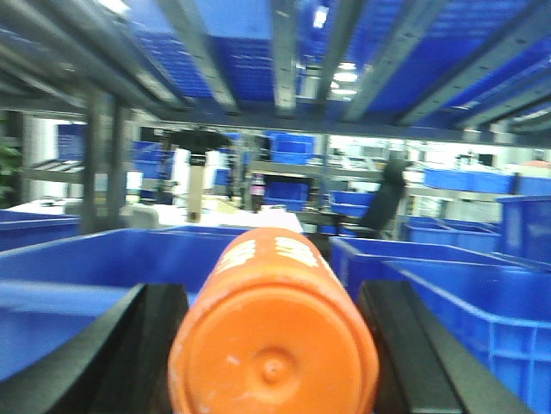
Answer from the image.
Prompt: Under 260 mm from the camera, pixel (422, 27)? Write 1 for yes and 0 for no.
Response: 0

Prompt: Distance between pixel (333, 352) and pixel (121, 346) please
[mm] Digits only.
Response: 46

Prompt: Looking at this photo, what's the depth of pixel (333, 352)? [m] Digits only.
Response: 0.088

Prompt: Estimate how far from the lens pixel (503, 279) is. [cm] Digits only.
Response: 74.6

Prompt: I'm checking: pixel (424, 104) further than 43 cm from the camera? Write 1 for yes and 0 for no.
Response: 1

